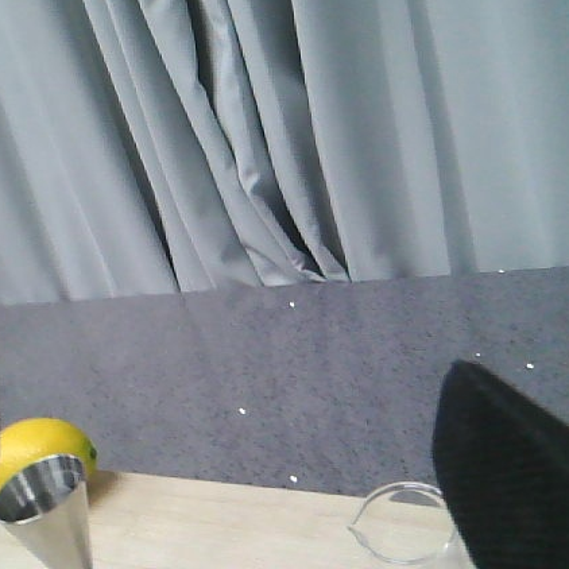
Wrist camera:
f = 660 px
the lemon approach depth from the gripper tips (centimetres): 29.5
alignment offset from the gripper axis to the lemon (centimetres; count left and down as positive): [+13.6, +23.5]
